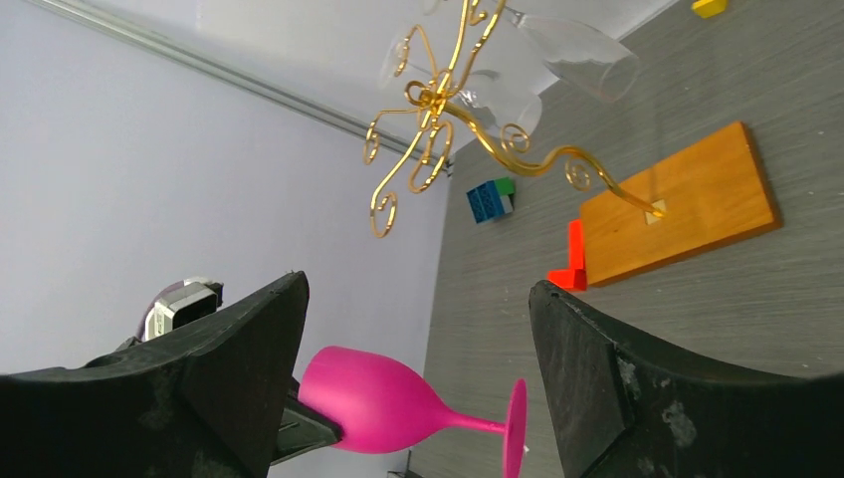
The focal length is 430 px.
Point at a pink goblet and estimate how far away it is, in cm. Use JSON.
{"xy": [361, 387], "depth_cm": 32.5}
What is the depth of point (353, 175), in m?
0.999
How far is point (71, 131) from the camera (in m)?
0.745
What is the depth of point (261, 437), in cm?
11.1
